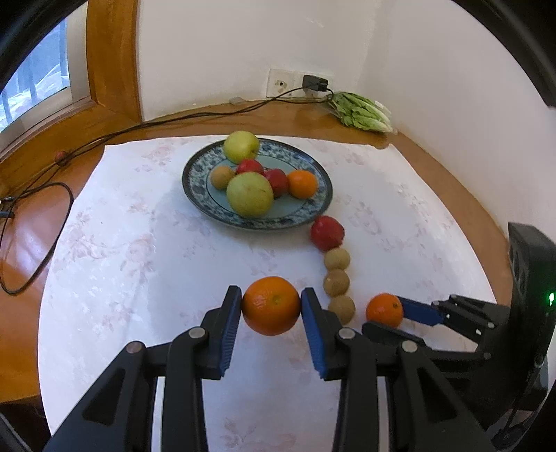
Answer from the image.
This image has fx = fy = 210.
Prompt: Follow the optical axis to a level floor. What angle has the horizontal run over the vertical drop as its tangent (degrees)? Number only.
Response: 42

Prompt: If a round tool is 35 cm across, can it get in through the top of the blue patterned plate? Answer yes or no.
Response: no

